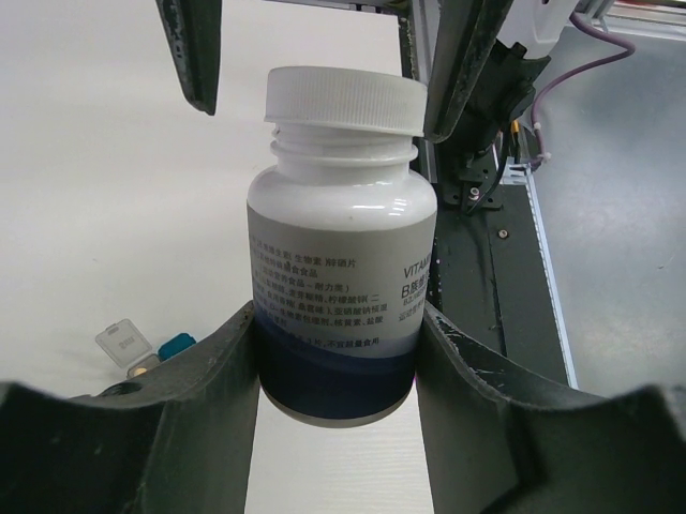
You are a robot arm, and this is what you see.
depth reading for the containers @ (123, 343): 328 millimeters
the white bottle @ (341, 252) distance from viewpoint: 95 millimeters
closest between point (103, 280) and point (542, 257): point (103, 280)
